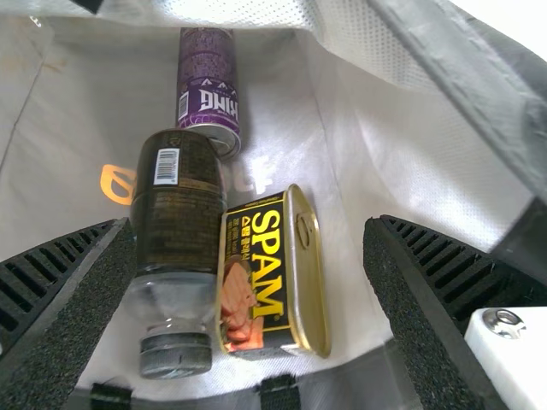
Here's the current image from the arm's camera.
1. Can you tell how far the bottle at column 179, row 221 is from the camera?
~0.201 meters
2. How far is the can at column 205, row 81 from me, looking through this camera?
~0.264 meters
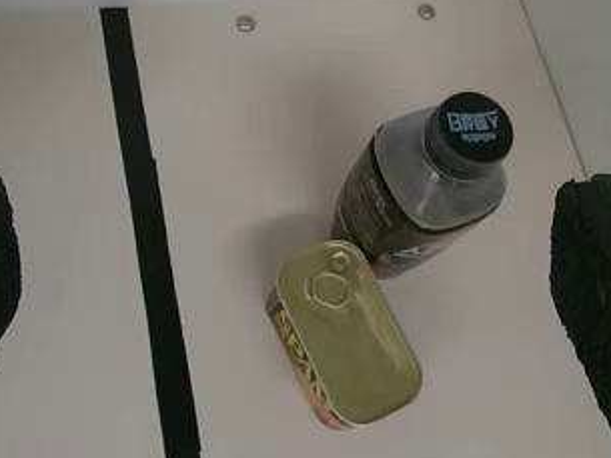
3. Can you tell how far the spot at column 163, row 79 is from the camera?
~0.522 meters
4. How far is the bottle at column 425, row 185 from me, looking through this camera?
~0.386 meters
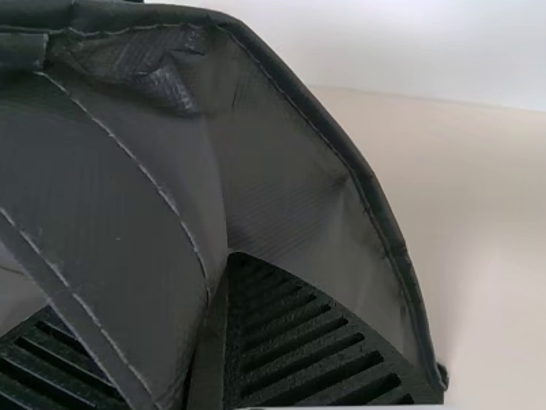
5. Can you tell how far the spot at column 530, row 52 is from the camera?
~0.389 meters
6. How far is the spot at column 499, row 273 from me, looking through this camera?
~0.387 meters
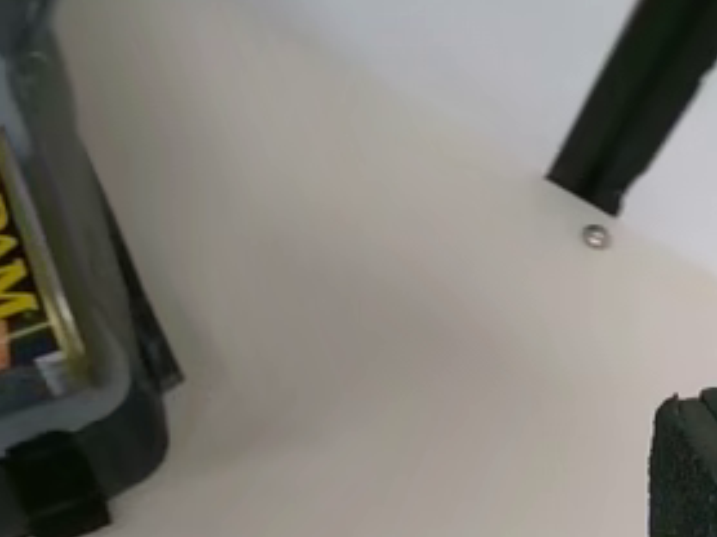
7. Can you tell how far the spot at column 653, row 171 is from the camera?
~0.469 meters
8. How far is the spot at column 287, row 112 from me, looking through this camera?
~0.487 meters
